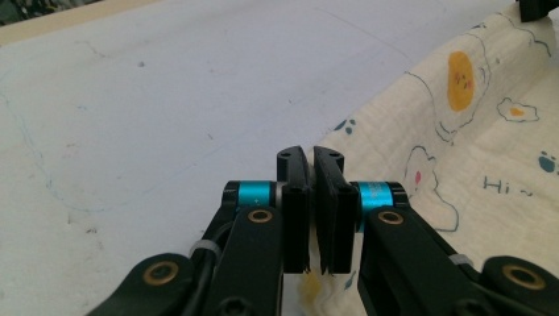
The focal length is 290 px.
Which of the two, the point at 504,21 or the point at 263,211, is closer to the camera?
the point at 263,211

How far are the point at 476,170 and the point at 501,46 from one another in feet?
0.34

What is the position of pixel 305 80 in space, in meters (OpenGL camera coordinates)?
(0.021, 0.063, -0.235)

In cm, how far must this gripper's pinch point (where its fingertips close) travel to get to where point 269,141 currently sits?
8.3

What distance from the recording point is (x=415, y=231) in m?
0.07

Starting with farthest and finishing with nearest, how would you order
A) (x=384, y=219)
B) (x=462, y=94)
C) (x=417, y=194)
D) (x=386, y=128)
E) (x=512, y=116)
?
(x=512, y=116)
(x=462, y=94)
(x=417, y=194)
(x=386, y=128)
(x=384, y=219)

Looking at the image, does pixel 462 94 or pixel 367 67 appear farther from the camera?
pixel 367 67

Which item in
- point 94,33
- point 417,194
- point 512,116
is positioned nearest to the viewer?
point 417,194

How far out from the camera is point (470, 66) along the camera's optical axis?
195 millimetres

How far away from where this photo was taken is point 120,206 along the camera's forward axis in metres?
0.16

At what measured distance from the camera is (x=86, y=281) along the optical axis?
134mm

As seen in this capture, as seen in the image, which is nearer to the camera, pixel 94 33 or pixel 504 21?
pixel 504 21

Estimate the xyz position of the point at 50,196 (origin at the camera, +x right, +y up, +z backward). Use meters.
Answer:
(-0.129, -0.022, -0.159)

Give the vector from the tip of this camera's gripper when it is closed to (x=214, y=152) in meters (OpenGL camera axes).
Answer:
(-0.052, 0.011, -0.071)

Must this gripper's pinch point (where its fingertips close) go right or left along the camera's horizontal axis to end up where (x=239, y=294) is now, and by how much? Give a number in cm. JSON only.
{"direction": "left", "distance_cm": 1.7}

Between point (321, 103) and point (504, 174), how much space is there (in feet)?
0.43

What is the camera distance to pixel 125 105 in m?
0.21

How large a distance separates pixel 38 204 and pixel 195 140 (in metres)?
0.09

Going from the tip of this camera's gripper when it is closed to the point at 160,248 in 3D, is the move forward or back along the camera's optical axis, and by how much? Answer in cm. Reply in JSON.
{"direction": "forward", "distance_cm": 3.1}

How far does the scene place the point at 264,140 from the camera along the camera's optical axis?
7.59 inches

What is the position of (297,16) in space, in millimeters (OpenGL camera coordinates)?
(18, 150, -301)

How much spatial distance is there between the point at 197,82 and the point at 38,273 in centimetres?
15.4

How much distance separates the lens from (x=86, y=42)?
25.1cm

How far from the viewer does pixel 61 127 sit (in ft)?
0.62

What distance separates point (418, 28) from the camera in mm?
300

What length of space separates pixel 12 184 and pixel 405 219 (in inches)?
8.10

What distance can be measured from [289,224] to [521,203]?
0.17m
